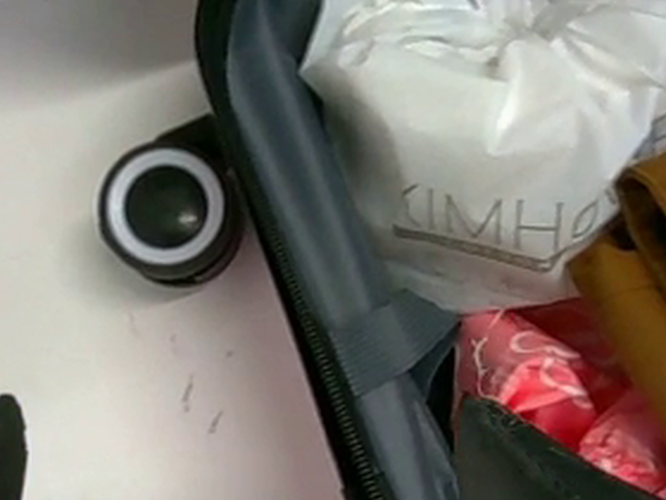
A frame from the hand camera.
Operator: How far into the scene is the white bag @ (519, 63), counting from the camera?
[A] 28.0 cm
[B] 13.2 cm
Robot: [A]
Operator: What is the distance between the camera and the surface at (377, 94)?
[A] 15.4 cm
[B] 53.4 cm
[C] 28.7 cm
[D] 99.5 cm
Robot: [C]
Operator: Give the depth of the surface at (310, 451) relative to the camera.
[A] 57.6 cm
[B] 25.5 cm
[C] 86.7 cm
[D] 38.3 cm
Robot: [D]
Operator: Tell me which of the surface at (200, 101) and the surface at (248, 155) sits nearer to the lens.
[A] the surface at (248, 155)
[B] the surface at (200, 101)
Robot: [A]
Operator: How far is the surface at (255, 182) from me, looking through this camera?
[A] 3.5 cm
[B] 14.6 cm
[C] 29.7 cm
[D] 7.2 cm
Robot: [C]
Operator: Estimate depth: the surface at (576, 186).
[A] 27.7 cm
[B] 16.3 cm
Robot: [A]
